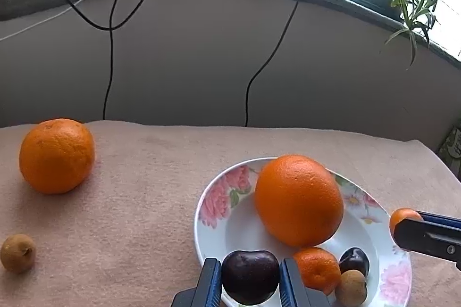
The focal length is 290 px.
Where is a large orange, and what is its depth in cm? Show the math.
Position in the image: (297, 194)
Endpoints: (277, 158), (319, 243)
Span in pixels = √((319 - 277)² + (243 - 158)²) = 95 px
Actual span ≈ 7.1 cm
Depth = focal length · actual span / span in pixels = 290 · 7.1 / 95 = 21.7 cm
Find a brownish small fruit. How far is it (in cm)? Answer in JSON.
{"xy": [19, 248], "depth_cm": 14.7}
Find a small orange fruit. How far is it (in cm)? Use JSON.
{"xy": [317, 265], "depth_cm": 18.4}
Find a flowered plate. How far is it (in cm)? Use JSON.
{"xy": [226, 220], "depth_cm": 21.7}
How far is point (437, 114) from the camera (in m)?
0.667
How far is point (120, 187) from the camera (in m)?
0.236
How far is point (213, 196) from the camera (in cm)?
21.9
